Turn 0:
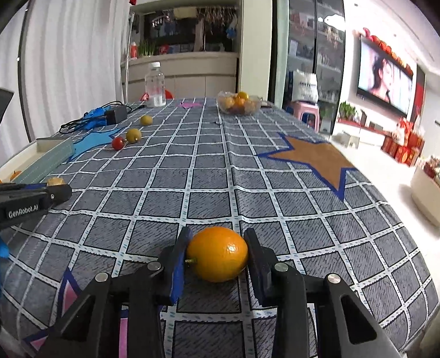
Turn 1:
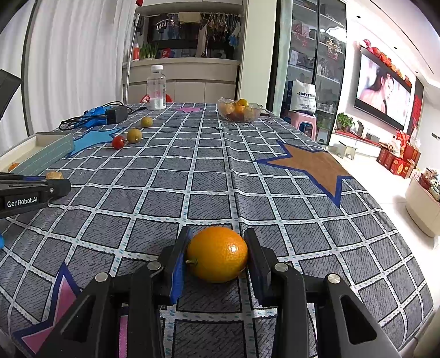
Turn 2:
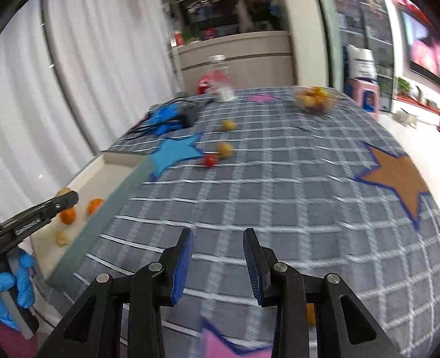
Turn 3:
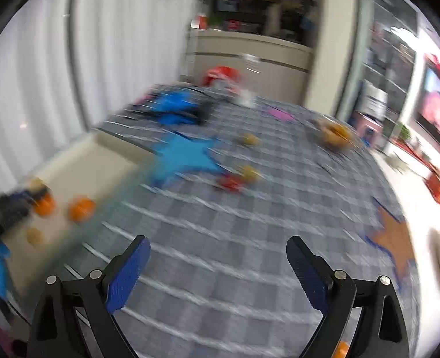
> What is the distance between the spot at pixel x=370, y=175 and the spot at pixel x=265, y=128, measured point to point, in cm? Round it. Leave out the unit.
28
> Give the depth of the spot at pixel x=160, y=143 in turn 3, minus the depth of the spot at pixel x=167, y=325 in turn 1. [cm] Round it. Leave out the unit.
25
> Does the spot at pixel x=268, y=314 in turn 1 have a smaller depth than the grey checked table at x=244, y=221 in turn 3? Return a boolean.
True
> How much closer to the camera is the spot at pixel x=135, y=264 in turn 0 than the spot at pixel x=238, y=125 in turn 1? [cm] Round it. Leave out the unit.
32
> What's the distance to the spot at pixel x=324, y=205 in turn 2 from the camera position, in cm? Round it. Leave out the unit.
18
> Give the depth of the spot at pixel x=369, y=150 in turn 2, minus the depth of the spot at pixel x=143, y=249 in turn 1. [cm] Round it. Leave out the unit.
12
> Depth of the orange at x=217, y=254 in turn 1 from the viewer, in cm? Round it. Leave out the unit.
9
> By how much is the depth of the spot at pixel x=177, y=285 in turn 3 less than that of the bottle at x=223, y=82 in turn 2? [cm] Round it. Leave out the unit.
36
